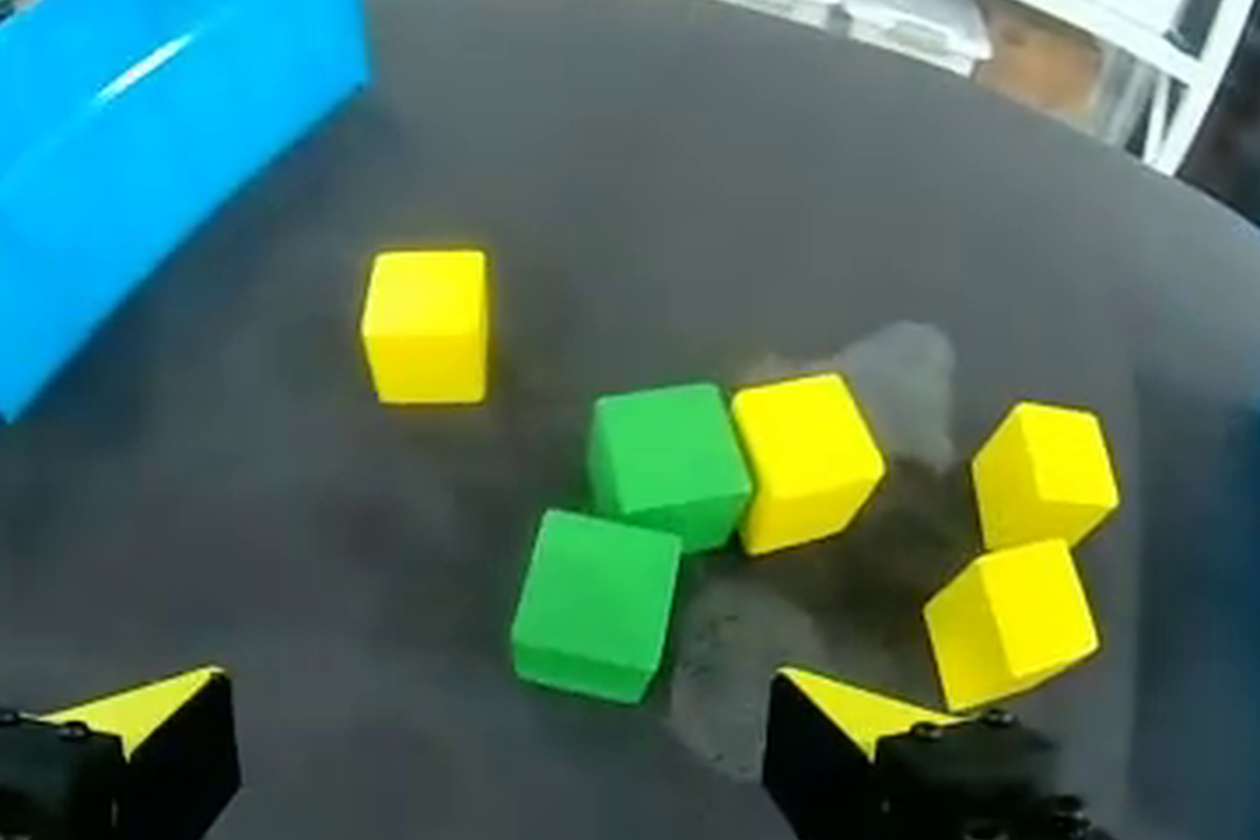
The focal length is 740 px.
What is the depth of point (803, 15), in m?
1.189
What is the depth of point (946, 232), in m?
0.243
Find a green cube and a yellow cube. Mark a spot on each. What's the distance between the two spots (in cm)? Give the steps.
Green cube: pixel (600, 579), depth ≈ 14.2 cm
Yellow cube: pixel (810, 449), depth ≈ 15.8 cm
Offset across the image ≈ 5.5 cm
Depth offset = 15.8 − 14.2 = 1.6 cm
Total distance = √(offset across the image² + depth offset²) = √(5.5² + 1.6²) = 5.7 cm
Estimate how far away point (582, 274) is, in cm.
23.1
